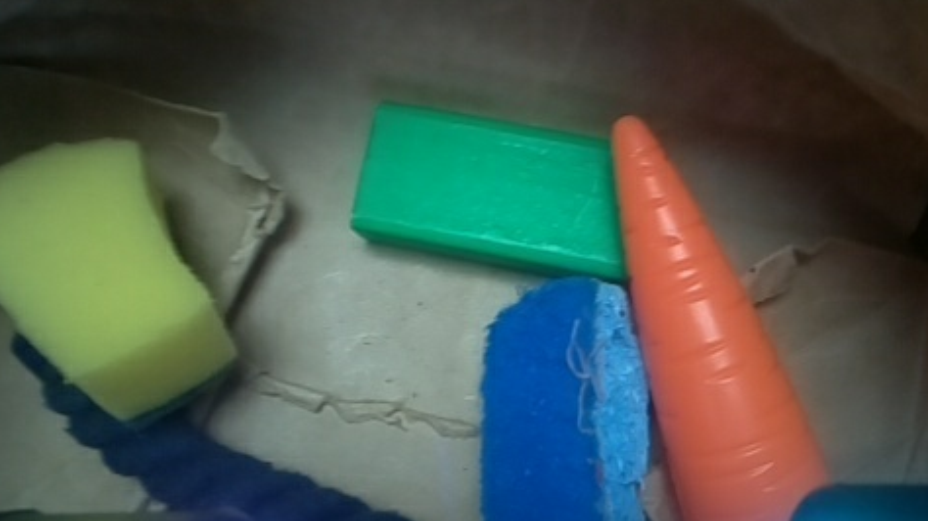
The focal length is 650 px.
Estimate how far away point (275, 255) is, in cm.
15.0
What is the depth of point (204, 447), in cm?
12.8
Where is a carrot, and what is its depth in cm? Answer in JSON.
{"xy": [742, 449], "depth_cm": 11.6}
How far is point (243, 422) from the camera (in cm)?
14.5
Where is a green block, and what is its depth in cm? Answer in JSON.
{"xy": [455, 185], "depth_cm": 13.9}
